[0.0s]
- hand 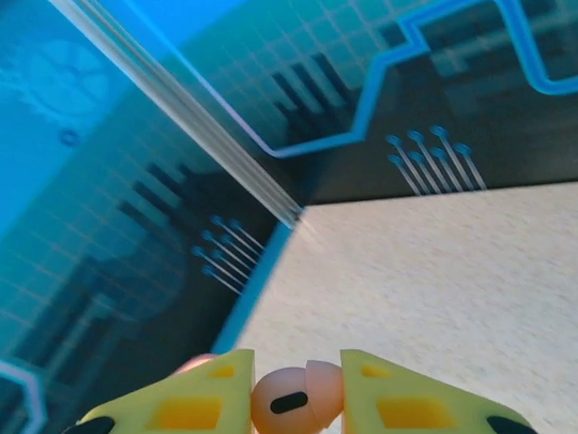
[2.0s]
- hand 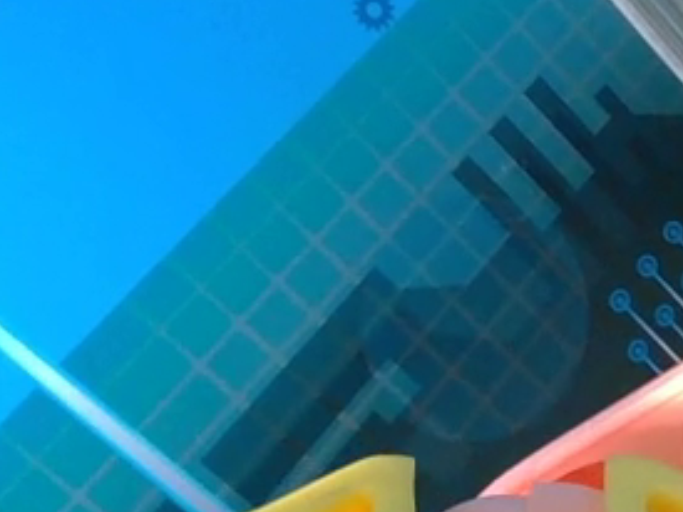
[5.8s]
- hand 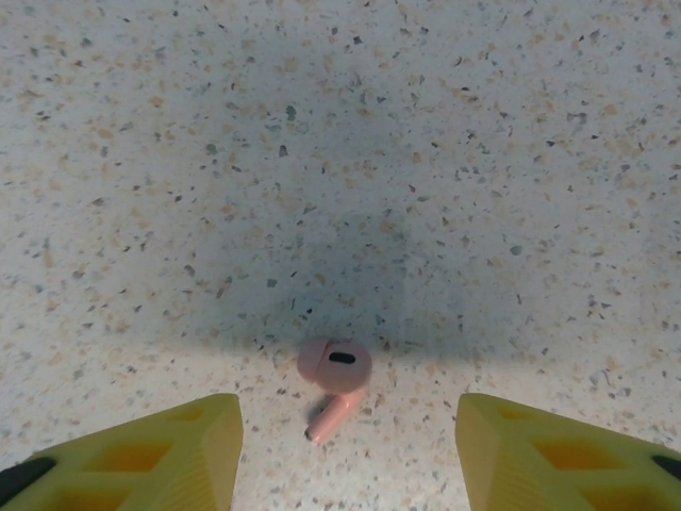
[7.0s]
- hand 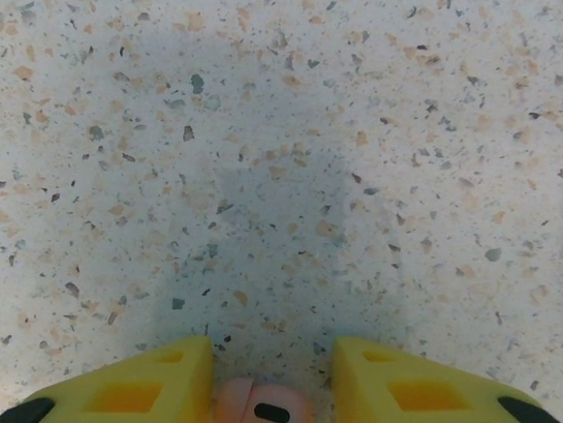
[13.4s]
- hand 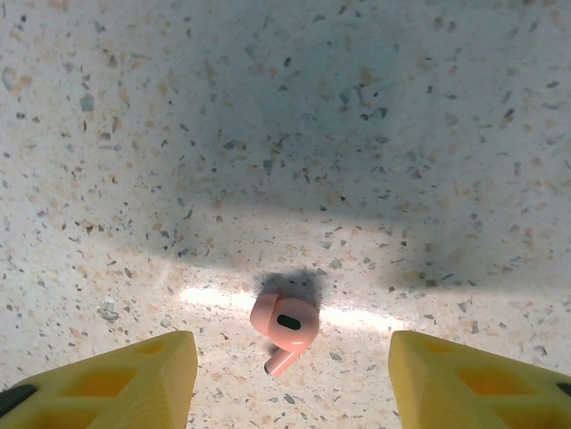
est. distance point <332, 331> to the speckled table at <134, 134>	3.4 inches
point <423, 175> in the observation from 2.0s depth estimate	28.1 inches
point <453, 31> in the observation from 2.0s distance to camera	28.1 inches
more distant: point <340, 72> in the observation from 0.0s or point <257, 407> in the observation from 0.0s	Point <340, 72> in the observation from 0.0s
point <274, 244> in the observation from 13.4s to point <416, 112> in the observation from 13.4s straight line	2.1 inches
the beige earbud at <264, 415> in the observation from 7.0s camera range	3.3 inches
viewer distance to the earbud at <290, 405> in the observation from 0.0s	3.2 inches
